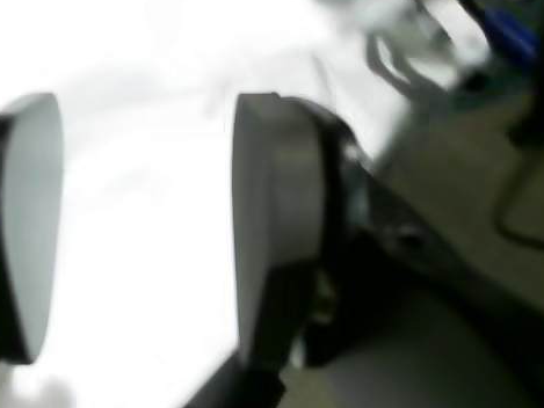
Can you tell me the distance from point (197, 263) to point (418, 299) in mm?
128

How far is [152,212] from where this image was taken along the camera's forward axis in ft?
0.626

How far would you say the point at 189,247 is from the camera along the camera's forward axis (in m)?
0.197

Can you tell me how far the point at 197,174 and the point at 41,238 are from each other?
0.105 m

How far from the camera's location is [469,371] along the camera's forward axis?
7.0 centimetres

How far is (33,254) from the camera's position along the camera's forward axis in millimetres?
96

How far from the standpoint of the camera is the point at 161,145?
0.197 m

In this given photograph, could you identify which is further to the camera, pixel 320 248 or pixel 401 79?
pixel 401 79

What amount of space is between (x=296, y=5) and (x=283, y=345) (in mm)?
165

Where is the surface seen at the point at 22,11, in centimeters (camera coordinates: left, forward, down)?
(7.1, 17.0, -5.6)

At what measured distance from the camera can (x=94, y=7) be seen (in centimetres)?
18.5

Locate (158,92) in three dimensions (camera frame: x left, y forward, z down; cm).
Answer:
(3.7, 19.8, -3.6)

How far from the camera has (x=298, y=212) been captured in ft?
0.285

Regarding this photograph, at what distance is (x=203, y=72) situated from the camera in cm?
20.9

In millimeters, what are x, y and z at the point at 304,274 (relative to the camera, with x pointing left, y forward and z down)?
(-4, 89, 10)

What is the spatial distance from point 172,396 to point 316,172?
0.122 meters

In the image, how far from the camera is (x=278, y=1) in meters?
0.228
